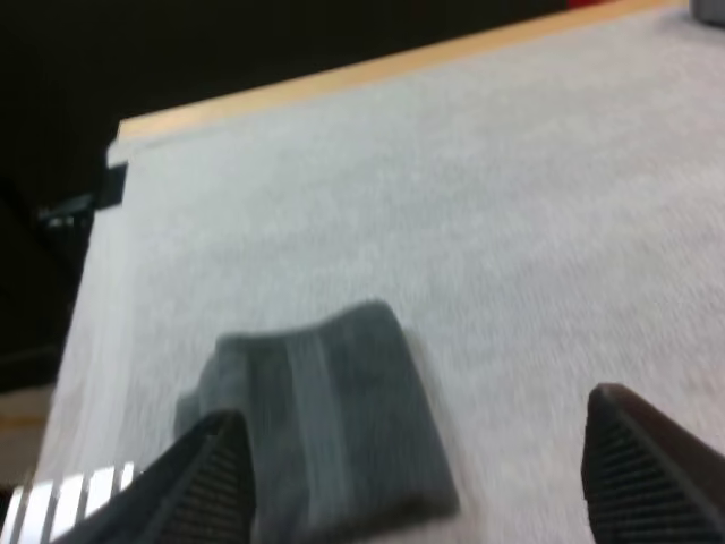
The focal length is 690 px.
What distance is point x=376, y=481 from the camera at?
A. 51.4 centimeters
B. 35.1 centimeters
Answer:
B
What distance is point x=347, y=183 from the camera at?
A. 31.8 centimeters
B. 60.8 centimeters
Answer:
B
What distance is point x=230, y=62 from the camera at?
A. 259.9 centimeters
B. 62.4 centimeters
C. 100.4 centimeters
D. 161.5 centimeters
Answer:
C
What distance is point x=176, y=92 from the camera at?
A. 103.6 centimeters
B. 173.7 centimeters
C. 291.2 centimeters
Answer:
A
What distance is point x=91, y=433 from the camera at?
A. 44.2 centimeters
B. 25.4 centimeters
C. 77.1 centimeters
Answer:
A
